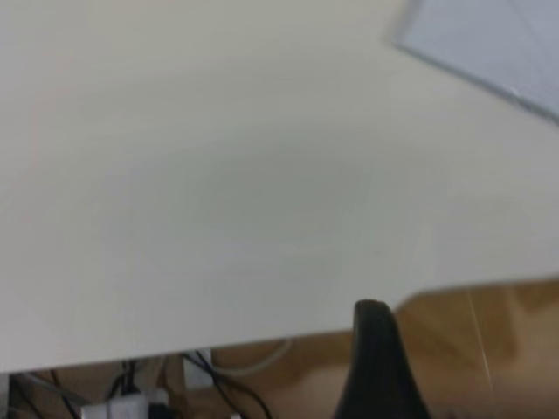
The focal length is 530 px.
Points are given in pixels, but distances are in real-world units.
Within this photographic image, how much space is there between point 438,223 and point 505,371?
32.76 inches

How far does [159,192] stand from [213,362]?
74.3cm

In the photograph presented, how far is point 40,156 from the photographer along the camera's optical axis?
49.1 centimetres

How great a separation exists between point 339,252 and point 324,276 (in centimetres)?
2.5

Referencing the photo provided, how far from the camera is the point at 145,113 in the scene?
503 millimetres

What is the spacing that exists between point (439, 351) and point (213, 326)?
848 mm

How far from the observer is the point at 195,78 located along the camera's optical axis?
1.681 ft

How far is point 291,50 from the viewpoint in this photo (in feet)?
1.706

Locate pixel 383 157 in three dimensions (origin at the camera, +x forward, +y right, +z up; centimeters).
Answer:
(49.0, 8.9, 5.3)

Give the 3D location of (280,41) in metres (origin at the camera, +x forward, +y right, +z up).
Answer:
(0.522, -0.005, 0.170)

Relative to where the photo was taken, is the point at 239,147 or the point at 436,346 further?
the point at 436,346

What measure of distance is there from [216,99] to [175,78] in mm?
45

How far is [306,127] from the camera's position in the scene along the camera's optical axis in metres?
0.498

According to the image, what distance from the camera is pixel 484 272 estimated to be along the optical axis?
45.8cm

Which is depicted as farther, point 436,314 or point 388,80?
point 436,314

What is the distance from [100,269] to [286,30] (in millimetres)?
286

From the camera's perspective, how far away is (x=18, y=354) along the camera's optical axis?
442 millimetres

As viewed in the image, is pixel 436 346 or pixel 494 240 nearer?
pixel 494 240

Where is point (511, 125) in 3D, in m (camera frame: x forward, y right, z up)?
(0.497, 0.208, 0.084)

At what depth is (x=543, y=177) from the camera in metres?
0.483

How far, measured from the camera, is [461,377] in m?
1.153
